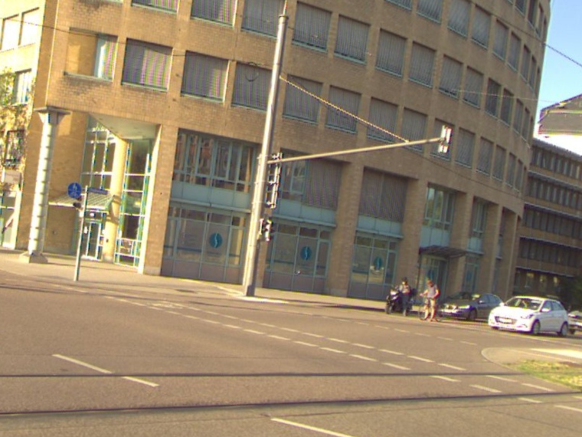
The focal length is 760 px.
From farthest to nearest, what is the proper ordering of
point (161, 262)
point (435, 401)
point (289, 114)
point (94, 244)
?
1. point (94, 244)
2. point (289, 114)
3. point (161, 262)
4. point (435, 401)

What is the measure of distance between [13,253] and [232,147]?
44.2ft

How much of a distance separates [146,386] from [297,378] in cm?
307

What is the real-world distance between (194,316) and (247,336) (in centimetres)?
354

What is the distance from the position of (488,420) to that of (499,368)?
287 inches

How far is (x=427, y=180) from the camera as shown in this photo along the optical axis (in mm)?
45487

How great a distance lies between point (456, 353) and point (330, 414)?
10.6m

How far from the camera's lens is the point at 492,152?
2042 inches

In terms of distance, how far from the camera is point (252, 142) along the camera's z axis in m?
37.3

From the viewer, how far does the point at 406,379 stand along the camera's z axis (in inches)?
492

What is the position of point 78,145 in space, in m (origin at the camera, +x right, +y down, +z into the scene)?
(-12.79, -4.34, 44.57)

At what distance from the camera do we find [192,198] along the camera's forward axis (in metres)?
36.6

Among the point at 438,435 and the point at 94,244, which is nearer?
the point at 438,435

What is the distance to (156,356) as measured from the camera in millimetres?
10541

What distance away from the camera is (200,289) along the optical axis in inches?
1271

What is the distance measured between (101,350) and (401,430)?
4.31 metres

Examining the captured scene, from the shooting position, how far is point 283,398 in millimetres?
8998

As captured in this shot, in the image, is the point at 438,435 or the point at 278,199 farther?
the point at 278,199

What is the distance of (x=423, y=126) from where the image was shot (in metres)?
45.3

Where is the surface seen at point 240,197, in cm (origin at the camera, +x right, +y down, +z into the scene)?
(-255, -102, 3796)

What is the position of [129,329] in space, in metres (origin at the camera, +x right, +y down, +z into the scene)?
(-2.89, 1.93, 13.37)

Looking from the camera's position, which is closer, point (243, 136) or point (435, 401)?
point (435, 401)

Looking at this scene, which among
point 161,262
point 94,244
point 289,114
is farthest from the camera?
point 94,244
